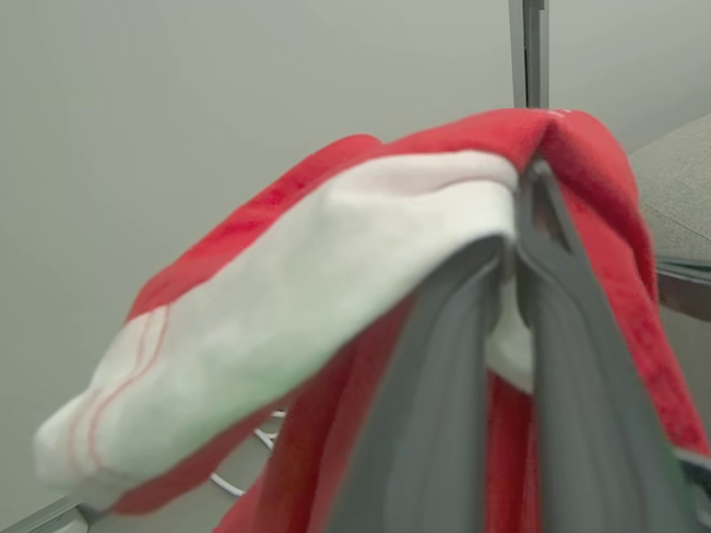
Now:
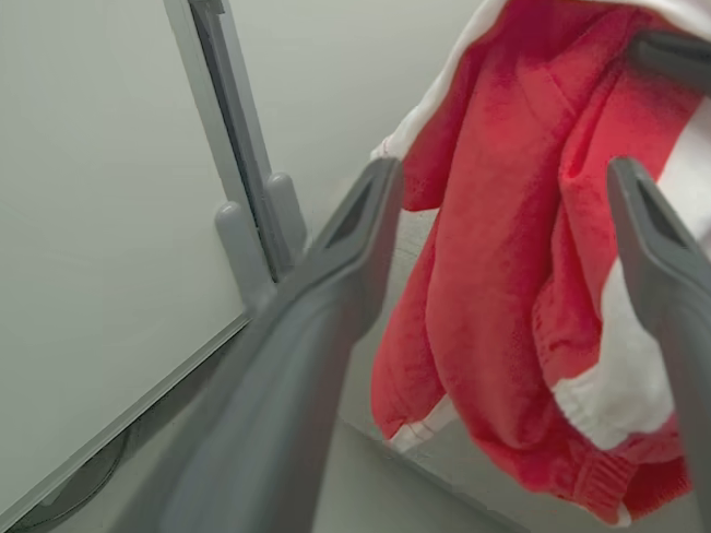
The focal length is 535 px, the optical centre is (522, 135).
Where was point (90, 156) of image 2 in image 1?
[443, 104]
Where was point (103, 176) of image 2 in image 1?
[447, 120]
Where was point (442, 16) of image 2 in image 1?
[708, 24]
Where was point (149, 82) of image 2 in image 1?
[487, 56]
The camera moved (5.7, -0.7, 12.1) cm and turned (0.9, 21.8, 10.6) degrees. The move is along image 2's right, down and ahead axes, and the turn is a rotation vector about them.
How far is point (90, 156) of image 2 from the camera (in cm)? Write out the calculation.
Match in image 1: (443, 104)
Lens distortion: too large to triangulate
Depth: about 52.2 cm
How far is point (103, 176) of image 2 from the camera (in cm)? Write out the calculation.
Match in image 1: (447, 120)
Lens distortion: too large to triangulate
Depth: about 53.8 cm
